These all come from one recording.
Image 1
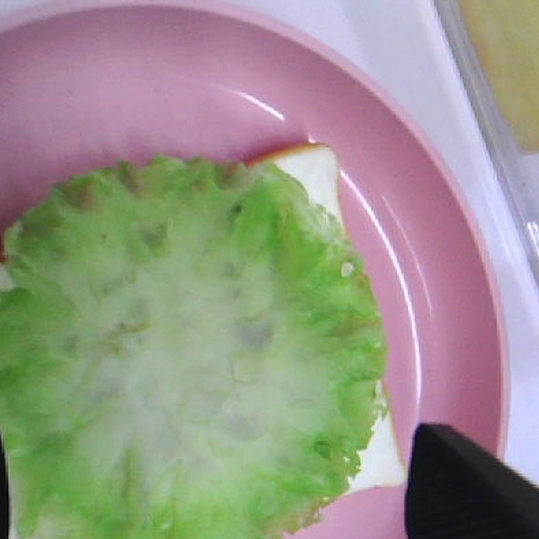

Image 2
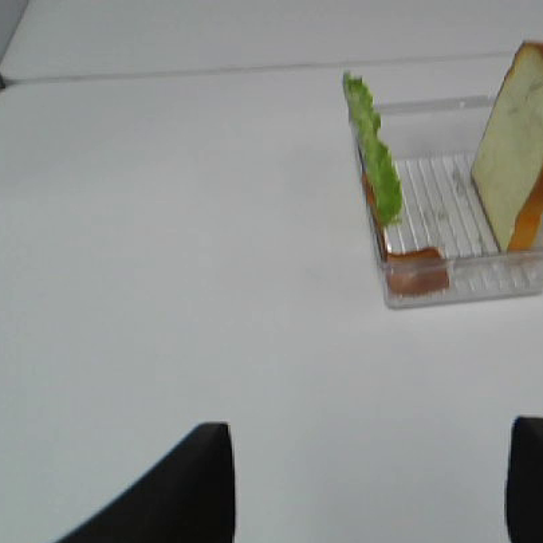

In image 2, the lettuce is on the right.
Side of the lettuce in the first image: left.
